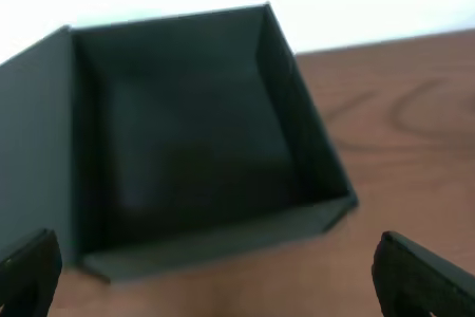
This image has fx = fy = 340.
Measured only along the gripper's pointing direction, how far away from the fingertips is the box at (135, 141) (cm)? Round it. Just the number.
22
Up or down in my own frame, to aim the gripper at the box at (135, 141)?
down
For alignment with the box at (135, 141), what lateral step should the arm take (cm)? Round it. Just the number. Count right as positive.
-8
